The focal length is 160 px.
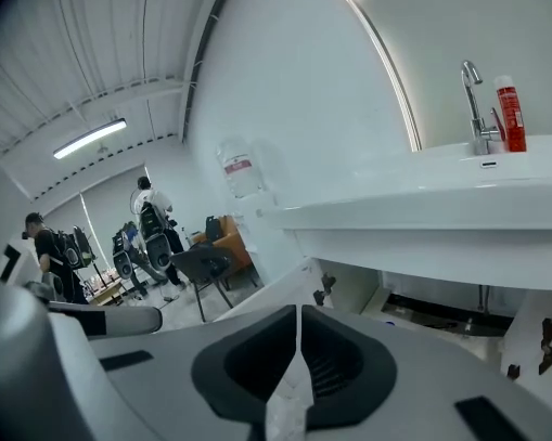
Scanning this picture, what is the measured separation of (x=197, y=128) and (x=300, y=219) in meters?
2.969

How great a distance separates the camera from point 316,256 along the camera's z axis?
392 mm

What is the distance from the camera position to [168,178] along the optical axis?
11.445 feet

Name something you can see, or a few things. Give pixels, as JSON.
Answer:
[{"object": "red bottle", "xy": [509, 113]}, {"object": "tap", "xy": [477, 127]}]

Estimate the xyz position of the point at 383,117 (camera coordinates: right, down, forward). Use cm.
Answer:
(43.4, -44.0, 53.3)

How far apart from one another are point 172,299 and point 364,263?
2598mm

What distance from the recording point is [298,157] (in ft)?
3.279

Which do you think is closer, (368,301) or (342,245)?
(342,245)

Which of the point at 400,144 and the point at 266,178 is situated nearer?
the point at 400,144

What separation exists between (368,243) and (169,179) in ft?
14.036

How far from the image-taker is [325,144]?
80.8 centimetres

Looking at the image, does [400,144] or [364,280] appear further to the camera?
[364,280]

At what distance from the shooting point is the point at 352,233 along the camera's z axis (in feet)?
0.878

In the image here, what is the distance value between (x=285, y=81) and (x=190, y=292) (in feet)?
8.312

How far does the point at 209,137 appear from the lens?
2140 mm

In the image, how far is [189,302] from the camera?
5.959ft

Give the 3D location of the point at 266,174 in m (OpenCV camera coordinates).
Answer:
(-0.087, -0.382, 1.364)

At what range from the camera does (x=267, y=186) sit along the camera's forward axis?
1.417m
